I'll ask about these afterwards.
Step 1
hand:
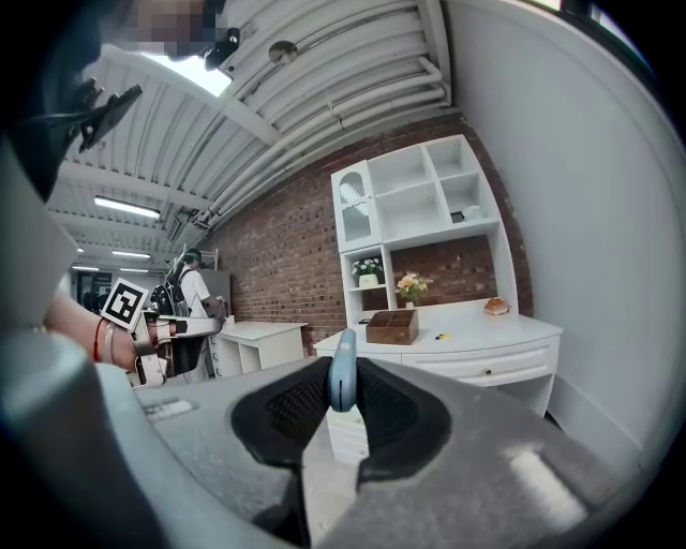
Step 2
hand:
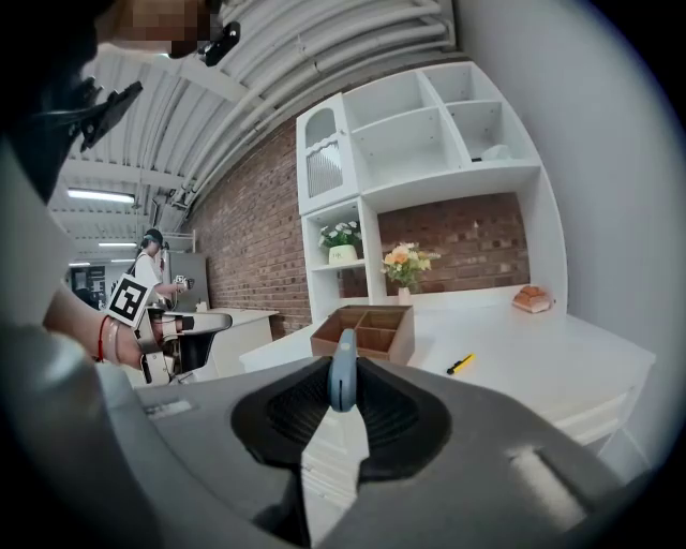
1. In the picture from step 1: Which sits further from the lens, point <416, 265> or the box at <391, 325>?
point <416, 265>
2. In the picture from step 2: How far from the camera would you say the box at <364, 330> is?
329 millimetres
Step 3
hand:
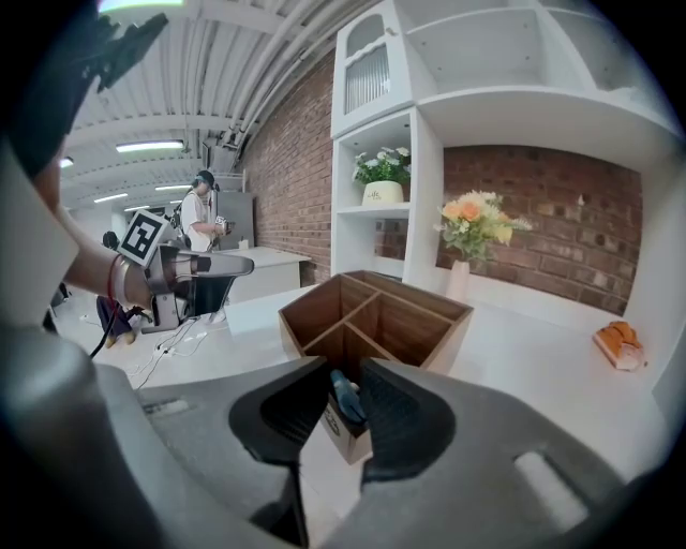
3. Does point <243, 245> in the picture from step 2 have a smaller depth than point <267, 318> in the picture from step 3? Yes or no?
no
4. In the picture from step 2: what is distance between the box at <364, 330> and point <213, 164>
2498 millimetres
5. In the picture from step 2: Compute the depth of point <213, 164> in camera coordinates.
1446 millimetres
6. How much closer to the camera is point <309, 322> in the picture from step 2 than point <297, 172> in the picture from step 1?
682 millimetres
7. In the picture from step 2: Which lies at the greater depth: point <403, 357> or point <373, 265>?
point <373, 265>
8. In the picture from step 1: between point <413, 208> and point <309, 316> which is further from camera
point <309, 316>
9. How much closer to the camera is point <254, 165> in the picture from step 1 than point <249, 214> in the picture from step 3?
525 millimetres
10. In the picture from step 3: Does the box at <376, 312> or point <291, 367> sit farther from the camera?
the box at <376, 312>
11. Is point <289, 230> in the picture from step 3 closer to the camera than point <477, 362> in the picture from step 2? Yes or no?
no
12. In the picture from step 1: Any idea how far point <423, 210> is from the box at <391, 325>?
895 millimetres
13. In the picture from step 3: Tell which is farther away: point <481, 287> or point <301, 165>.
point <301, 165>
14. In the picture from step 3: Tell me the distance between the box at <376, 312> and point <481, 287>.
451 millimetres
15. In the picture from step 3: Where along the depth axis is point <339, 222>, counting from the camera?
534 millimetres
